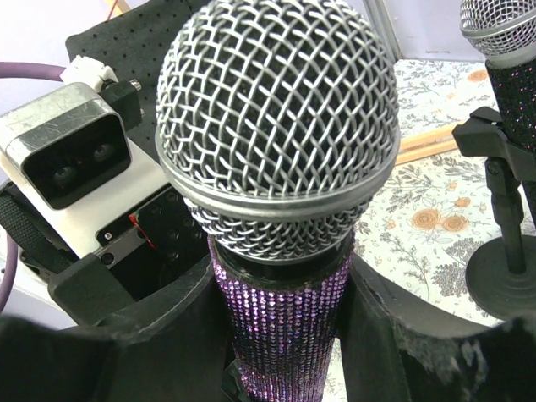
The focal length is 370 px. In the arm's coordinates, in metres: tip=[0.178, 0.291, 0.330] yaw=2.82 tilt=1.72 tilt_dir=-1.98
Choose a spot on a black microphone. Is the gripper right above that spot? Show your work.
Black microphone: pixel (506, 27)
Going straight down, the gripper lands: below the image
Offset right in the image ~ 0.132 m
Offset up in the image ~ 0.106 m
Image right, in the arm's axes = (cos(yaw), sin(yaw)) = (cos(2.82), sin(2.82)) = (-0.949, 0.316)
Image up, in the arm's axes = (-sin(yaw), cos(yaw)) = (-0.316, -0.949)
Move = offset right * image right + offset up * image up = 0.132 * (-0.949, 0.316) + 0.106 * (-0.316, -0.949) = (-0.159, -0.059) m
Goal = tip + move = (0.178, 0.291) + (-0.159, -0.059) = (0.019, 0.232) m
Distance to move = sqrt((-0.159)**2 + (-0.059)**2) = 0.170 m
Lined up (within 0.02 m)? 0.170 >= 0.02, so no
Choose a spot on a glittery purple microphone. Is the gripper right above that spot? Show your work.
Glittery purple microphone: pixel (277, 105)
Going straight down, the gripper lands: below the image
Offset right in the image ~ 0.040 m
Offset up in the image ~ -0.042 m, ignoring height (the point only appears above the landing spot because of the viewpoint)
Image right, in the arm's axes = (cos(yaw), sin(yaw)) = (cos(2.82), sin(2.82)) = (-0.949, 0.316)
Image up, in the arm's axes = (-sin(yaw), cos(yaw)) = (-0.316, -0.949)
Move = offset right * image right + offset up * image up = 0.040 * (-0.949, 0.316) + (-0.042) * (-0.316, -0.949) = (-0.025, 0.052) m
Goal = tip + move = (0.178, 0.291) + (-0.025, 0.052) = (0.153, 0.343) m
Distance to move = sqrt((-0.025)**2 + 0.052**2) = 0.058 m
Lined up (within 0.02 m)? 0.058 >= 0.02, so no
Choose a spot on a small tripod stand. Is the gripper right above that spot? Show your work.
Small tripod stand: pixel (519, 283)
Going straight down, the gripper lands: below the image
Offset right in the image ~ 0.120 m
Offset up in the image ~ 0.142 m
Image right, in the arm's axes = (cos(yaw), sin(yaw)) = (cos(2.82), sin(2.82)) = (-0.949, 0.316)
Image up, in the arm's axes = (-sin(yaw), cos(yaw)) = (-0.316, -0.949)
Move = offset right * image right + offset up * image up = 0.120 * (-0.949, 0.316) + 0.142 * (-0.316, -0.949) = (-0.159, -0.097) m
Goal = tip + move = (0.178, 0.291) + (-0.159, -0.097) = (0.019, 0.194) m
Distance to move = sqrt((-0.159)**2 + (-0.097)**2) = 0.186 m
Lined up (within 0.02 m)? 0.186 >= 0.02, so no
